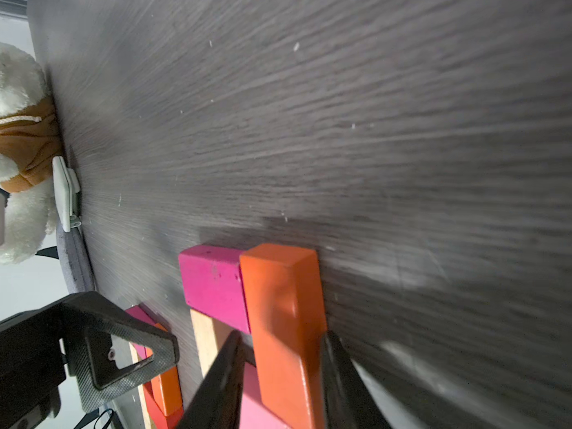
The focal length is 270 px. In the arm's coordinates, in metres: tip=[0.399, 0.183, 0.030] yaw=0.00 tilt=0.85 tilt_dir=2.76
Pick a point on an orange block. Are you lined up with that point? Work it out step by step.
Orange block: at (282, 321)
Spot straight below the gripper: (288, 342)
Offset right in the picture ~ -0.002 m
Offset up in the picture ~ 0.007 m
Picture right, in the arm's axes = (cos(yaw), sin(yaw)) = (cos(0.00), sin(0.00)) = (1.000, 0.000)
Picture up, in the arm's axes = (-sin(yaw), cos(yaw)) = (0.000, 1.000)
Move = offset right * picture right + offset up * picture up = -0.002 * (1.000, 0.000) + 0.007 * (0.000, 1.000) = (-0.002, 0.007) m
Goal = tip + move = (0.399, 0.183) + (-0.002, 0.007) = (0.397, 0.190) m
Distance to move = sqrt((-0.002)**2 + 0.007**2) = 0.007 m
Lined up (within 0.02 m)? 0.007 < 0.02, so yes
